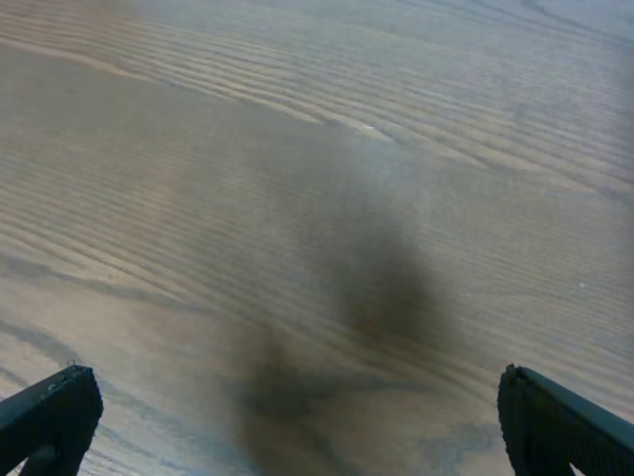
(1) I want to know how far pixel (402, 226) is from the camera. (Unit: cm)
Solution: 31.0 cm
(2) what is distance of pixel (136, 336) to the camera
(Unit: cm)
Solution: 25.9 cm
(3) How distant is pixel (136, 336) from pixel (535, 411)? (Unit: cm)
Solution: 23.5 cm
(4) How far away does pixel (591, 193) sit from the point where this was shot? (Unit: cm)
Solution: 33.5 cm
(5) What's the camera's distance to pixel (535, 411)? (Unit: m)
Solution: 0.083 m
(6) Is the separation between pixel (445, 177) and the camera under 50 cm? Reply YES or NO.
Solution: YES
